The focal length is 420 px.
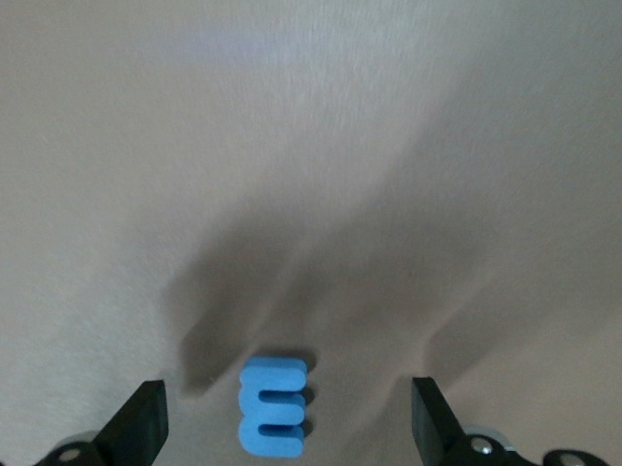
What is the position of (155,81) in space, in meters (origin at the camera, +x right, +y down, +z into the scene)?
(-0.051, -0.050, 0.137)

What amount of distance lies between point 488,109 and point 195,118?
97 millimetres

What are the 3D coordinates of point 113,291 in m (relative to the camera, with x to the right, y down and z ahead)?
(-0.071, 0.021, 0.149)

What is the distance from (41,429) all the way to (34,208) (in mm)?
86

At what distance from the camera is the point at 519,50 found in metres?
0.133

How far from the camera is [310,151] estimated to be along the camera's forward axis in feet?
0.459

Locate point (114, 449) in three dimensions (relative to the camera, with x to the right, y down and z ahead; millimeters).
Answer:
(-54, 59, 114)

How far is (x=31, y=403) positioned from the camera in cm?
15.8

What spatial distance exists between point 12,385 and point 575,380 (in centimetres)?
21.1

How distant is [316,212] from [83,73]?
9.0cm

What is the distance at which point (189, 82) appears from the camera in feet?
0.449

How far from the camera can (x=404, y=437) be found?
15.7 cm

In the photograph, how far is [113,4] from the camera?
0.133m

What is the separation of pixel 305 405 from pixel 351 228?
66mm

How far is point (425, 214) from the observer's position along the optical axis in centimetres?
14.3

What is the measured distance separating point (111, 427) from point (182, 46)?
11.8 cm

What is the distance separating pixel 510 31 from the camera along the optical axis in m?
0.132

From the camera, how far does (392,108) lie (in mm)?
137
